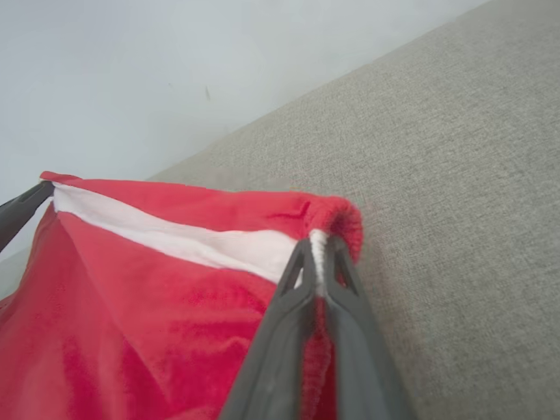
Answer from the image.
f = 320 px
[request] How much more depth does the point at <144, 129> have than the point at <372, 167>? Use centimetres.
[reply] 32.7 centimeters.
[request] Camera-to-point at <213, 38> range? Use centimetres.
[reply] 41.4 centimeters.
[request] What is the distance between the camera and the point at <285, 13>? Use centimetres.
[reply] 39.0 centimeters.
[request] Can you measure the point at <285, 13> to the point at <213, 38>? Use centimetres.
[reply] 9.3 centimeters.
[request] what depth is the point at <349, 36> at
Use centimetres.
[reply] 40.1 centimeters.
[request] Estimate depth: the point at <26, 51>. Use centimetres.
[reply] 43.1 centimeters.
